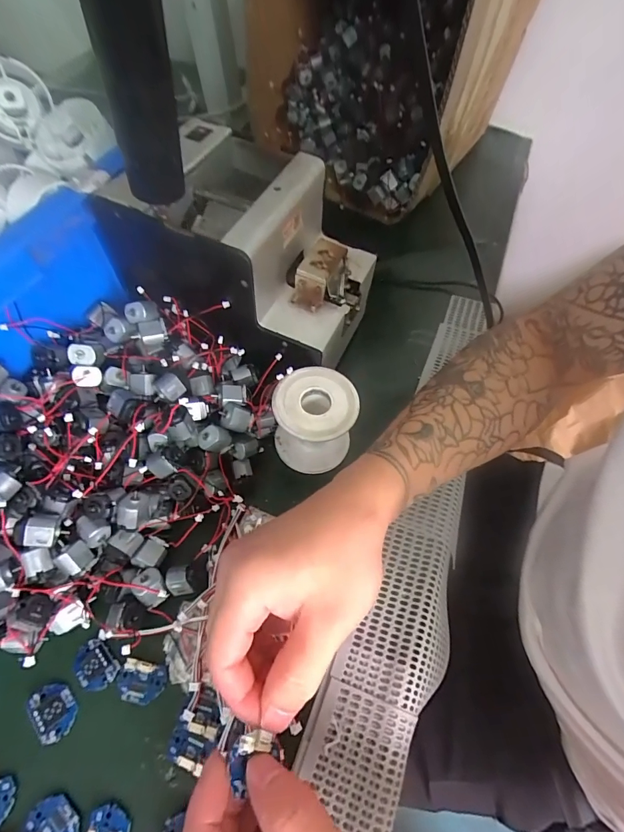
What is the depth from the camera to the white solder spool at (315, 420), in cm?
32.4
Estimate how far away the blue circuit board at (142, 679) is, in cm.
25.7
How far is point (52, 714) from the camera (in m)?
0.244
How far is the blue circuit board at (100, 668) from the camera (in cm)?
25.8
